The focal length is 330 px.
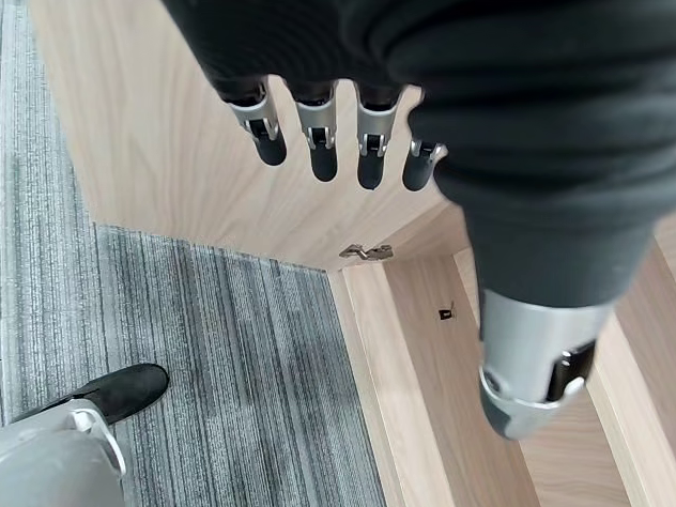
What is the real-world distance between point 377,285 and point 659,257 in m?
0.436

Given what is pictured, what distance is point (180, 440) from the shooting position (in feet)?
1.652

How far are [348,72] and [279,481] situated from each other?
2.082ft

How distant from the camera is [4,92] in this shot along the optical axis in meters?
0.571

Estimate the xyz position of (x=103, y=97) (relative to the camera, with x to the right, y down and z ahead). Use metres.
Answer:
(-0.210, -0.139, 0.317)

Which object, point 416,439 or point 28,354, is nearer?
point 28,354

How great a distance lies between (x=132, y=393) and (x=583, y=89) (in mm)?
577

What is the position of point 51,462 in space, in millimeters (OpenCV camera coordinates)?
(-189, 139, 221)

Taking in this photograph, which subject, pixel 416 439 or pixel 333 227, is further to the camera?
pixel 416 439

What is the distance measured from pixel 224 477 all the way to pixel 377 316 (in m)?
0.372

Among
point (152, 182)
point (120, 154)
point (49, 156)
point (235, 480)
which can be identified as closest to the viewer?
point (120, 154)

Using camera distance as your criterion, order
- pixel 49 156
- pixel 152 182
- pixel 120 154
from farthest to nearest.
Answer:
pixel 49 156 > pixel 152 182 > pixel 120 154

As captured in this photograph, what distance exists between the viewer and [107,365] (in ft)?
1.626

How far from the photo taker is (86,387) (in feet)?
1.515

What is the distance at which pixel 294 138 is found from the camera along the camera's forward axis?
13.95 inches

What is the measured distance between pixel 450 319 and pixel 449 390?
15.5cm

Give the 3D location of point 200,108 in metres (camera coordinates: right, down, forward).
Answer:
(-0.126, -0.134, 0.325)

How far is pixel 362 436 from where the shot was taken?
0.634m

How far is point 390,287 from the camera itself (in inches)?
27.84

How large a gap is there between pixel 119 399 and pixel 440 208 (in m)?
0.515

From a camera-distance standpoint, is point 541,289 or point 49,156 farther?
point 49,156

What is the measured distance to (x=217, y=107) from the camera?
32.3cm

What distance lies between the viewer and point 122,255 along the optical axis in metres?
0.558
